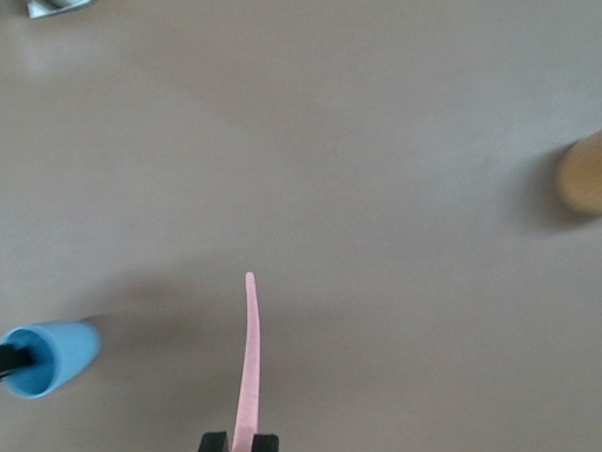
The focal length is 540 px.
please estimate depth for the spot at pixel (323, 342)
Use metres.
0.596 m.
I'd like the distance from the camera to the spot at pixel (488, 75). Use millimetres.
569 mm from the camera.
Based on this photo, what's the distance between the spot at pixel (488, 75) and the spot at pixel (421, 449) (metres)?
roughly 0.405 m
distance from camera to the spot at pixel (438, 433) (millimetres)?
It's 577 mm away.
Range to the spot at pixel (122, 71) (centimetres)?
About 63.2 cm from the camera.
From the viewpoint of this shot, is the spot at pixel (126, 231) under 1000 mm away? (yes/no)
Yes.
